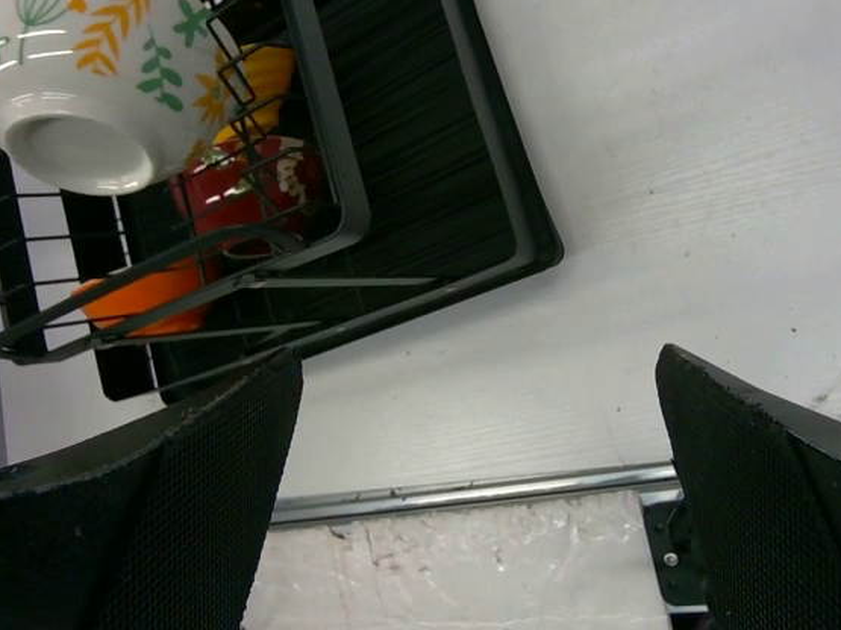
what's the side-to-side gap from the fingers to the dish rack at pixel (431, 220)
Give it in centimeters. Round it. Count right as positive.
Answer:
-4
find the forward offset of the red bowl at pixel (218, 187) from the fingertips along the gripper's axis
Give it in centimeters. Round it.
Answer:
23
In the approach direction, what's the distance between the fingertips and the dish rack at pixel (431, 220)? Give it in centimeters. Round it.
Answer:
26
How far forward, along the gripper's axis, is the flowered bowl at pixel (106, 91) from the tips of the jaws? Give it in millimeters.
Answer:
110
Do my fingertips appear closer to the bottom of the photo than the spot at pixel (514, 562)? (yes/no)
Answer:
no
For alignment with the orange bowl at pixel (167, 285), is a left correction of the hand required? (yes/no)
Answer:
yes
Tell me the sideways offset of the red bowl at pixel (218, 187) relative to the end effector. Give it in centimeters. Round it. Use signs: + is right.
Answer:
-18
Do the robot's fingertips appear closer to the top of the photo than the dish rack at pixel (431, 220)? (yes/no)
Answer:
no
